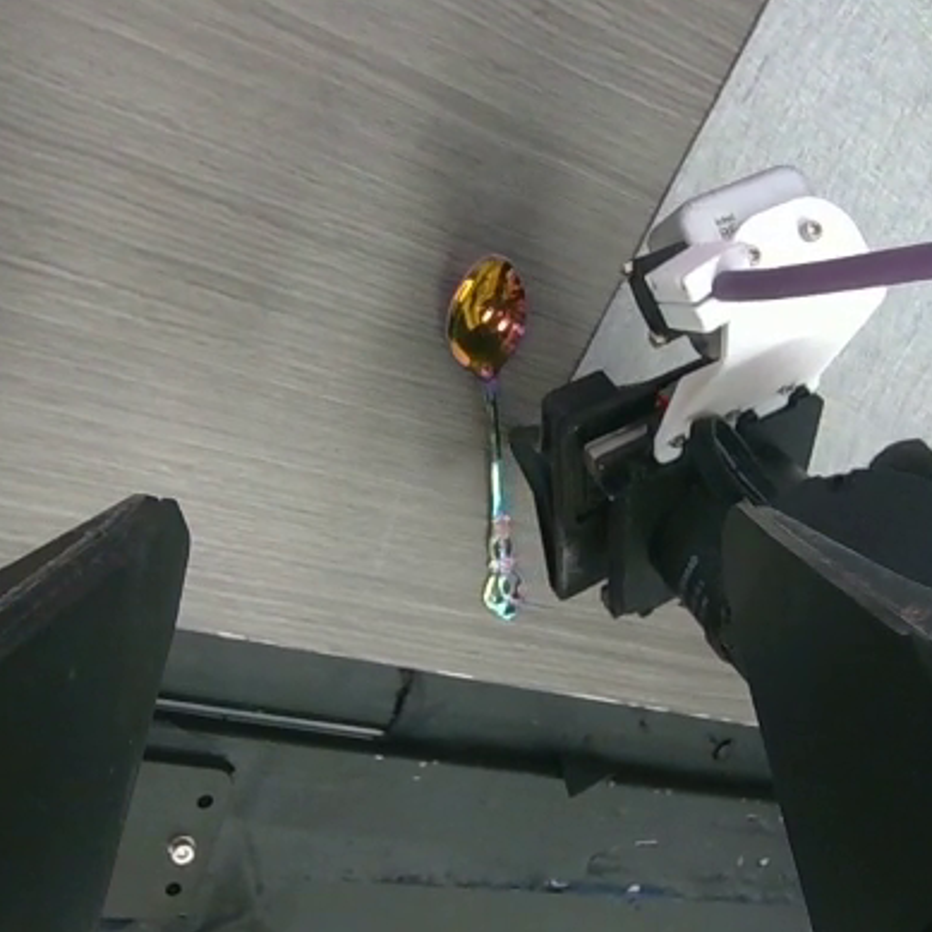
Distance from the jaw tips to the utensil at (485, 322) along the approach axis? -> ~0.173 m
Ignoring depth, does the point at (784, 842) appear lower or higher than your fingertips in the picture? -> lower
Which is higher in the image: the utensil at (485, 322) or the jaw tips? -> the utensil at (485, 322)
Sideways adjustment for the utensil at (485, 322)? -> right: 0.009 m
